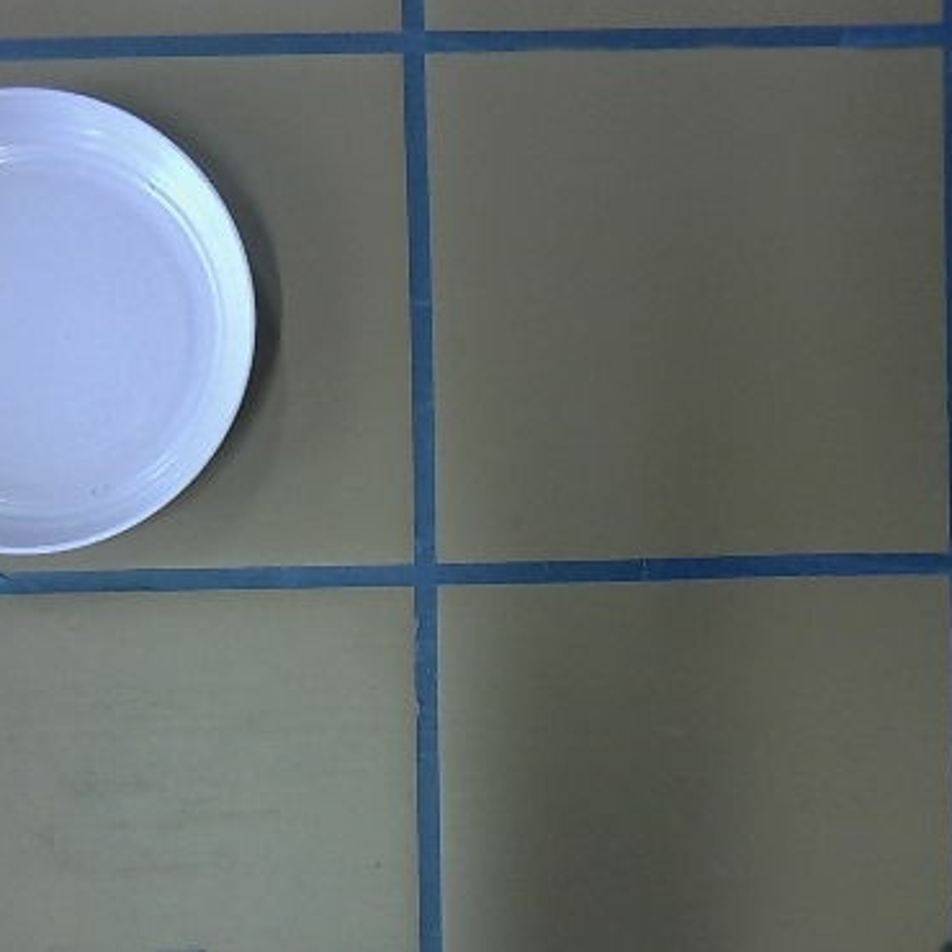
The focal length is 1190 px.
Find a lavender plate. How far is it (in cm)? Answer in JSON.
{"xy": [24, 320], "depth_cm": 52.7}
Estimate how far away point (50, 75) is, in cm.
53.0
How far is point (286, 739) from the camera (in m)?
0.530
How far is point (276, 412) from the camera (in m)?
0.530
